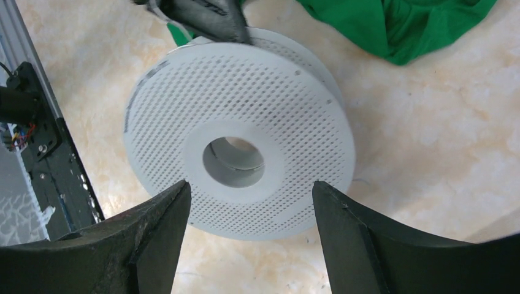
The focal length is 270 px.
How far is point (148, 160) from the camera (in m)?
0.234
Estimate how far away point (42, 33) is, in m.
0.519
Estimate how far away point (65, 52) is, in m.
0.490
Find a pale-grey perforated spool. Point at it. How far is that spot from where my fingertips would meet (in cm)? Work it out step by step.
Where the fingertips would meet: pixel (253, 185), depth: about 14.9 cm
Pale-grey perforated spool: pixel (222, 90), depth: about 18.8 cm
Ahead = object depth - fingertip depth = 18.8 - 14.9 = 3.9 cm
Right of the fingertips: about -2.2 cm
Down from the fingertips: about -6.2 cm
Total distance = sqrt(ahead^2 + right^2 + down^2) = sqrt(3.9^2 + (-2.2)^2 + (-6.2)^2) = 7.6 cm
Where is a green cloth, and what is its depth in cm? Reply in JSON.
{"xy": [400, 29], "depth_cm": 28.1}
